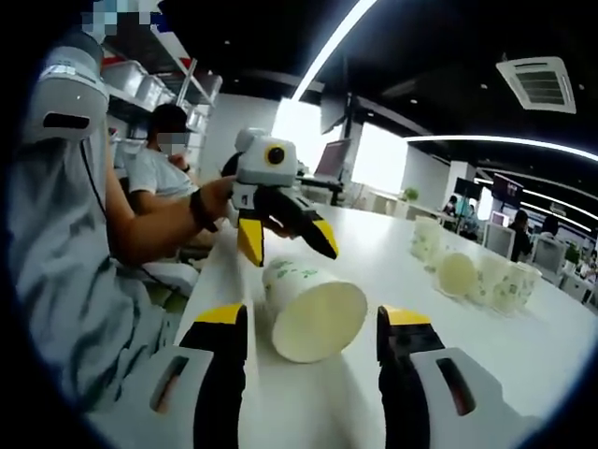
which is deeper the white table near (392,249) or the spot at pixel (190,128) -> It would be the spot at pixel (190,128).
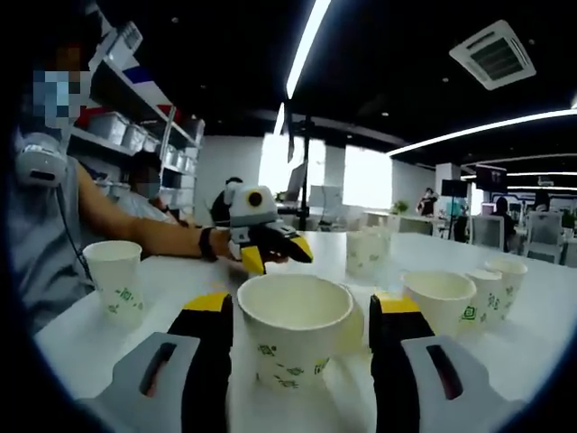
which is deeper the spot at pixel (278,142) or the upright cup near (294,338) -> It would be the spot at pixel (278,142).
